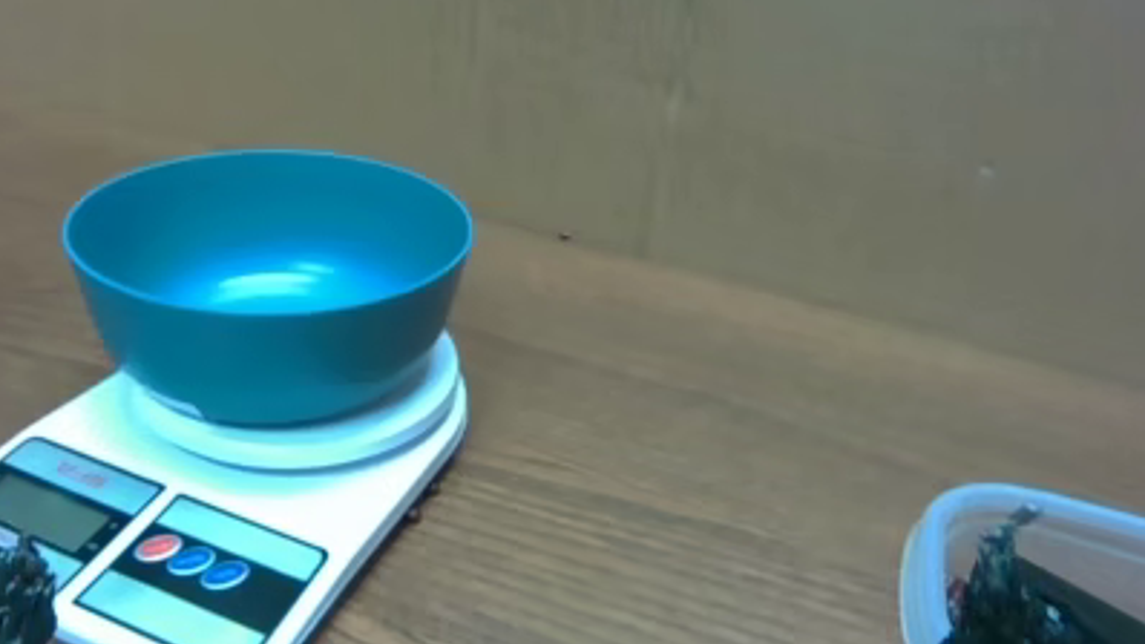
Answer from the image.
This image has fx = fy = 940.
Nearer to camera: the blue bowl at pixel (x=266, y=260), or the white scale at pixel (x=208, y=527)?
The nearer one is the white scale.

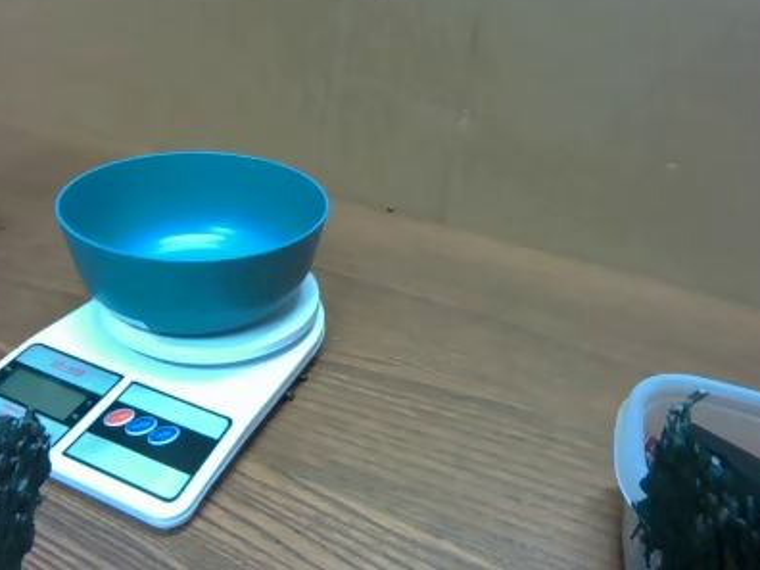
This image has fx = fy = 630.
Nearer to camera: the white scale at pixel (x=152, y=403), or the blue bowl at pixel (x=190, y=225)?
The nearer one is the white scale.

